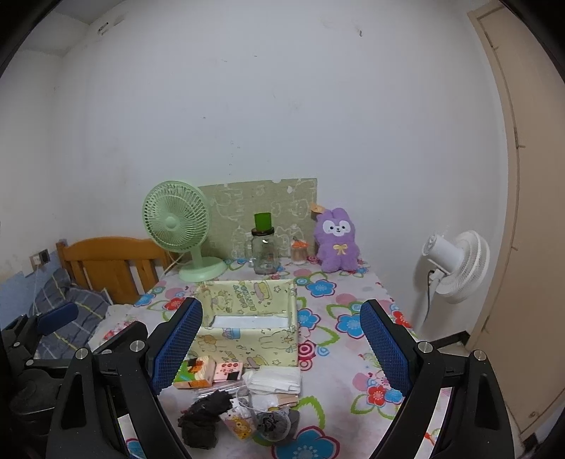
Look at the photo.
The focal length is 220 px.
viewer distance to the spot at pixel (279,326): 430 mm
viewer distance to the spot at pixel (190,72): 590 mm
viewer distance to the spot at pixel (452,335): 968 mm
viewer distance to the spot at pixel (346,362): 328 mm
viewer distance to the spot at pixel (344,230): 678 mm
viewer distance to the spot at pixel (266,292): 441 mm
